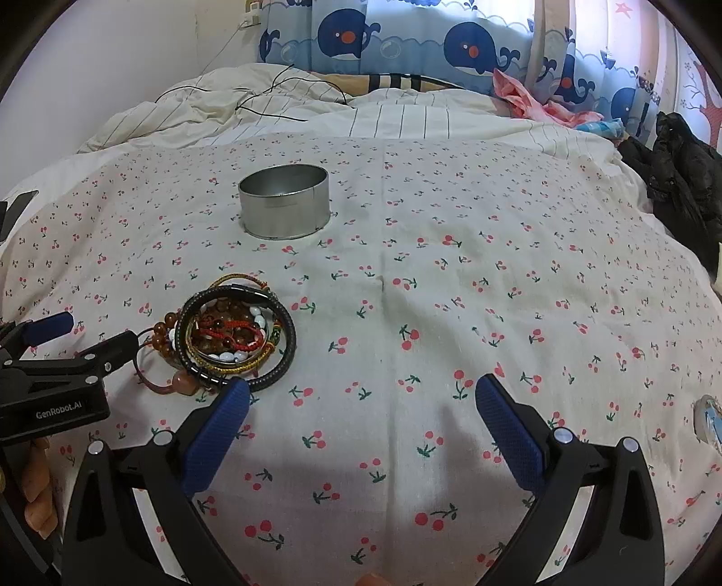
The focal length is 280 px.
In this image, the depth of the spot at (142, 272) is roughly 22.0 cm.
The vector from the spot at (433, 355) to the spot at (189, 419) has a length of 13.6 cm.
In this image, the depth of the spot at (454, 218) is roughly 27.2 cm.
